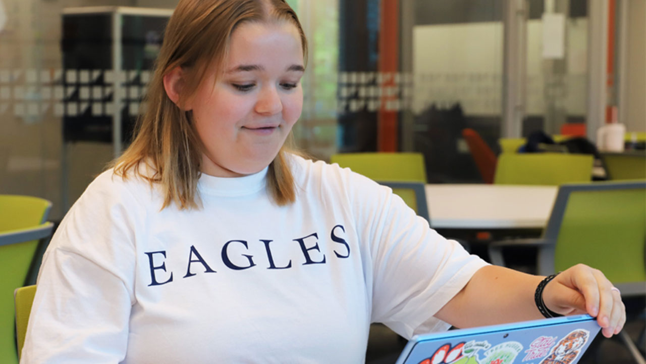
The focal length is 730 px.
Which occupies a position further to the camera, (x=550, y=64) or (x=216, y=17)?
(x=550, y=64)

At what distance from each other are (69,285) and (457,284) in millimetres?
646

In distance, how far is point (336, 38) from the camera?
21.9 feet

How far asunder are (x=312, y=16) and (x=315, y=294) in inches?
219

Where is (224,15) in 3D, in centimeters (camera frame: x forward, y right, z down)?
(121, -16, -28)

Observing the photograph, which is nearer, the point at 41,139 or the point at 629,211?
the point at 629,211

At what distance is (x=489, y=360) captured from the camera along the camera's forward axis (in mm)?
908

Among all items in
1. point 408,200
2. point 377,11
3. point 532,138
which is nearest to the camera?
point 408,200

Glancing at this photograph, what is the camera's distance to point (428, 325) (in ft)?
4.39

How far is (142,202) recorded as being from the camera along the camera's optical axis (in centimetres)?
121

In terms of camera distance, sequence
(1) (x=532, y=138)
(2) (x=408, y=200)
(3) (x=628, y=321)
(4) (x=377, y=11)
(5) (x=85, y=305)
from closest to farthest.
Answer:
(5) (x=85, y=305) < (2) (x=408, y=200) < (3) (x=628, y=321) < (1) (x=532, y=138) < (4) (x=377, y=11)

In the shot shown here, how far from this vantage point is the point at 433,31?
23.3 feet

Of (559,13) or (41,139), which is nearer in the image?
(41,139)

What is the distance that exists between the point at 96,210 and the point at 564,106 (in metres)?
7.52

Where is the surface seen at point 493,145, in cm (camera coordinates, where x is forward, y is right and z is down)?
(764, 180, -38)

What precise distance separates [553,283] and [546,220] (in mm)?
1588

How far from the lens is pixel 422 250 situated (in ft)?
4.37

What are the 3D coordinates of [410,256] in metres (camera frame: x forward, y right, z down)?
(1.34, 0.16, 0.14)

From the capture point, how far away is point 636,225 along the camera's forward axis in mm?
2693

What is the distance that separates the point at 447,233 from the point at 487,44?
15.2ft

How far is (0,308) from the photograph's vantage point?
6.19 ft

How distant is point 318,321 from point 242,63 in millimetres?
448

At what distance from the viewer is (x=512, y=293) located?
1208mm
